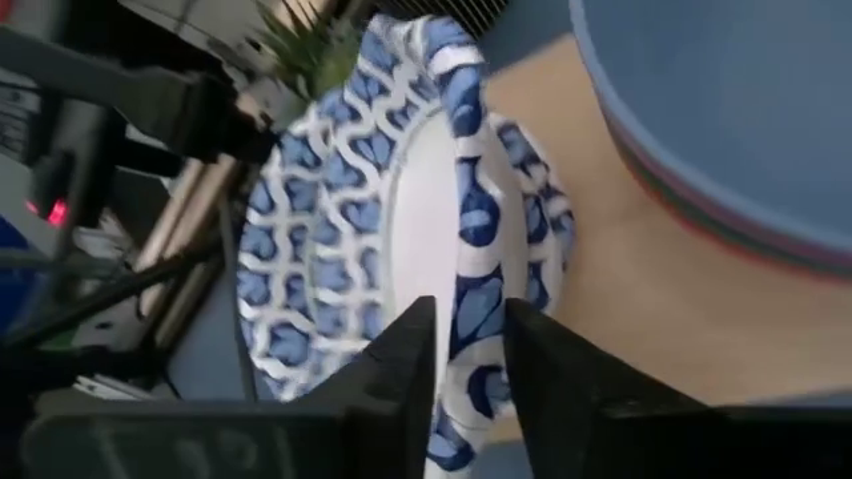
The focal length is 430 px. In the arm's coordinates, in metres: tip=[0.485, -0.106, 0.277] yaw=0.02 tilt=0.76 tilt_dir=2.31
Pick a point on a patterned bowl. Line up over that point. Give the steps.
Patterned bowl: pixel (469, 217)
Going straight down, the gripper lands at: (470, 315)
Error right in the image ≈ 0.006 m
Error up in the image ≈ 0.022 m
Image right, in the arm's axes = (cos(yaw), sin(yaw)) = (cos(0.02), sin(0.02)) = (1.000, 0.020)
Image up, in the arm's axes = (-sin(yaw), cos(yaw)) = (-0.020, 1.000)
Move = error right × image right + error up × image up = 0.006 × (1.000, 0.020) + 0.022 × (-0.020, 1.000) = (0.006, 0.022) m
New position = tip + move = (0.485, -0.106) + (0.006, 0.022) = (0.491, -0.084) m
Distance to move = √(0.006² + 0.022²) = 0.023 m
Lined up before the move (within 0.02 m)? 0.023 ≥ 0.02, so no
